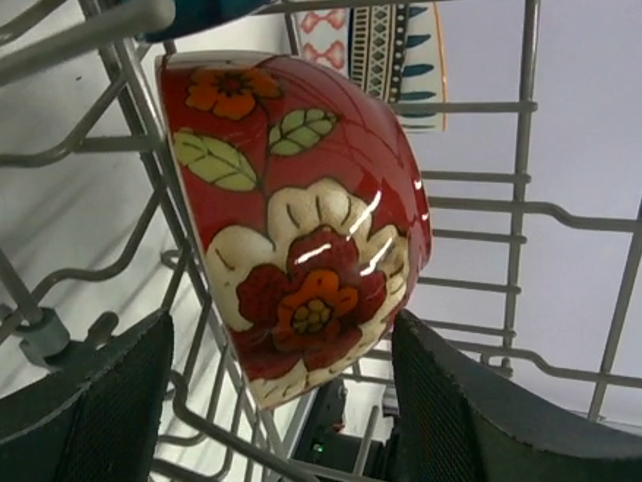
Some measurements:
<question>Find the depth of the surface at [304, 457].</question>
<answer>0.499 metres</answer>
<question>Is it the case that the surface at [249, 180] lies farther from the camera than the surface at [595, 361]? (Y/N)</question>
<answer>N</answer>
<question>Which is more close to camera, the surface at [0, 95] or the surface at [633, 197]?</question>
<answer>the surface at [0, 95]</answer>
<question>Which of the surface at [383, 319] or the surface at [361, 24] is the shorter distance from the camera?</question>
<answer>the surface at [383, 319]</answer>
